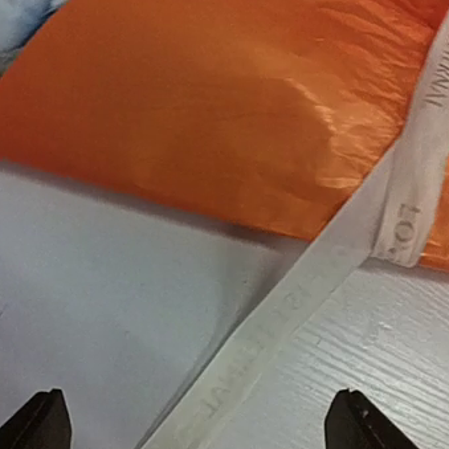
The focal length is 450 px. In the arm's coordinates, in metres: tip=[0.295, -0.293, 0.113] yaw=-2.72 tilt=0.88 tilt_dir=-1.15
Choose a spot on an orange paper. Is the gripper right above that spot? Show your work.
Orange paper: pixel (228, 77)
Going straight down, the gripper lands at: (205, 397)
Error right in the image ≈ 0.010 m
Error up in the image ≈ 0.128 m
Image right, in the arm's axes = (cos(yaw), sin(yaw)) = (cos(-2.72), sin(-2.72)) = (-0.912, -0.409)
Image up, in the arm's axes = (-sin(yaw), cos(yaw)) = (0.409, -0.912)
Move = error right × image right + error up × image up = 0.010 × (-0.912, -0.409) + 0.128 × (0.409, -0.912) = (0.043, -0.121) m
Target = tip + move = (0.295, -0.293) + (0.043, -0.121) = (0.338, -0.414) m
Distance to move = √(0.043² + (-0.121)²) = 0.128 m
Lined up (within 0.02 m)? 0.128 ≥ 0.02, so no
